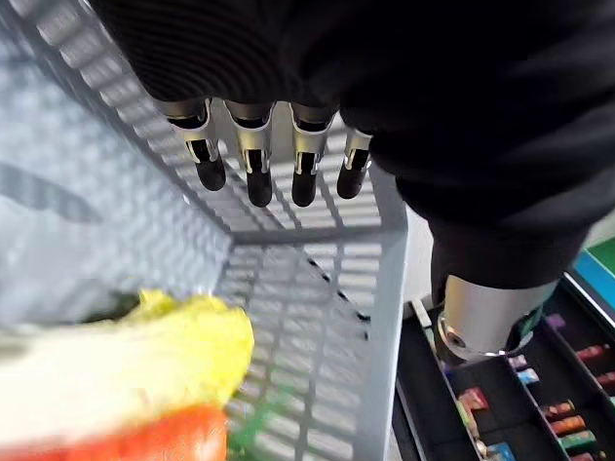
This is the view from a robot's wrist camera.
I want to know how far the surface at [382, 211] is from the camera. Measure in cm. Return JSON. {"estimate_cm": 26.1}
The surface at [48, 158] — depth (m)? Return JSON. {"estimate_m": 0.211}
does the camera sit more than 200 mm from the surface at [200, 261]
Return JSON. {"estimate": true}
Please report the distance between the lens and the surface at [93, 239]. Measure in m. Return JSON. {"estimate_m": 0.232}
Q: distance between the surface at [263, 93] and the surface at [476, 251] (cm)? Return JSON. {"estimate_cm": 8.1}
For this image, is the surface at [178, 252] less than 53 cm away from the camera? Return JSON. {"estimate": true}
